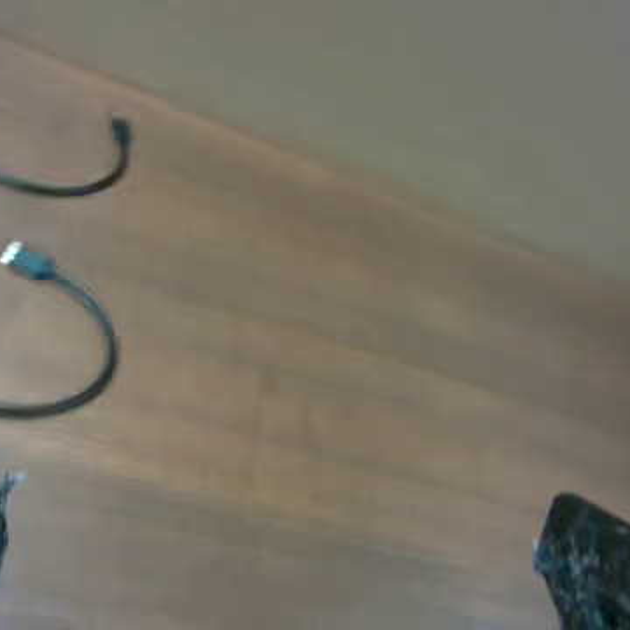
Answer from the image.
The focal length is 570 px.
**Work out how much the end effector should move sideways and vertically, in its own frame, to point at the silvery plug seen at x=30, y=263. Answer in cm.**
Left by 16.0 centimetres, down by 5.6 centimetres.

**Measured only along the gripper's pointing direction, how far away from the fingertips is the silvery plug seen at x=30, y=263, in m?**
0.268 metres.

